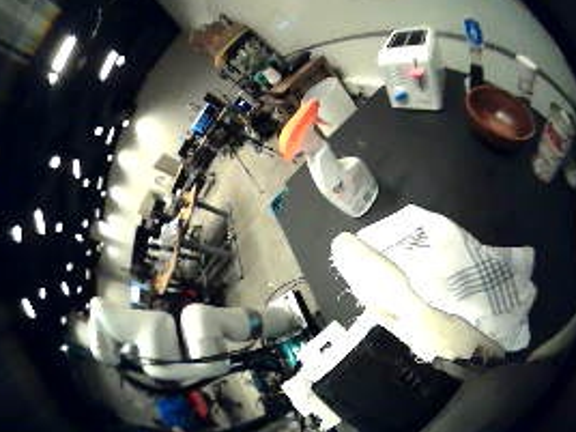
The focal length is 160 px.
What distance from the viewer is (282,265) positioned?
4.914 feet

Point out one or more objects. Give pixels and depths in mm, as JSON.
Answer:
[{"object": "spray bottle", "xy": [336, 173], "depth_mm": 267}]

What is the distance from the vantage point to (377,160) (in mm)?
386

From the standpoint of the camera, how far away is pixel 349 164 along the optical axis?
287 mm

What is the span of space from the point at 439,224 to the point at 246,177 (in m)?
2.797

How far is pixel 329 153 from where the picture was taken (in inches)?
9.55

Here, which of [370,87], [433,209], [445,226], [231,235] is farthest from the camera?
[231,235]

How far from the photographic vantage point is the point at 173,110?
3.752m

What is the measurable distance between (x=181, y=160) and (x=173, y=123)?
1.190 metres

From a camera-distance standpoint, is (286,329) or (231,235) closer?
(286,329)

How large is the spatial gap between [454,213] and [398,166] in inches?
6.96

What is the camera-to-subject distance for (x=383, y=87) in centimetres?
43.5

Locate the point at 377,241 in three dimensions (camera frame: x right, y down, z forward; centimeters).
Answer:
(18.9, 5.7, 31.6)

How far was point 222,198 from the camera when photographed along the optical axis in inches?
123.20

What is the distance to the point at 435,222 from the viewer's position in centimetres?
22.6

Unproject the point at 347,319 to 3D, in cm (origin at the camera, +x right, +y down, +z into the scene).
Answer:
(12.5, 23.3, 31.4)

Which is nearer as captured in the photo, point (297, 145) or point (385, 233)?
point (297, 145)

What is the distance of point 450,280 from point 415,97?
46.0cm
